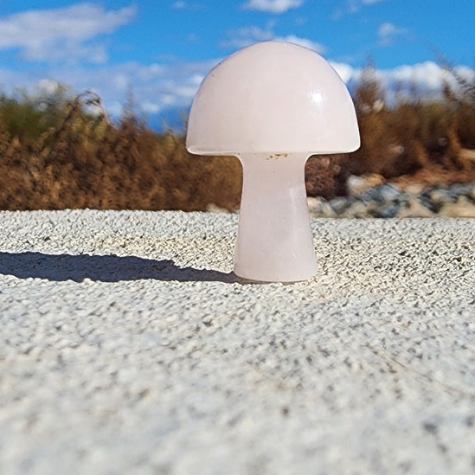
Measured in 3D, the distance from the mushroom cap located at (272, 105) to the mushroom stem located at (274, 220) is 2.0cm.
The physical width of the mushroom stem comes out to 1.1cm.
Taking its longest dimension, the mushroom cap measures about 2.3cm.
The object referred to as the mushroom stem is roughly 2.0cm long.
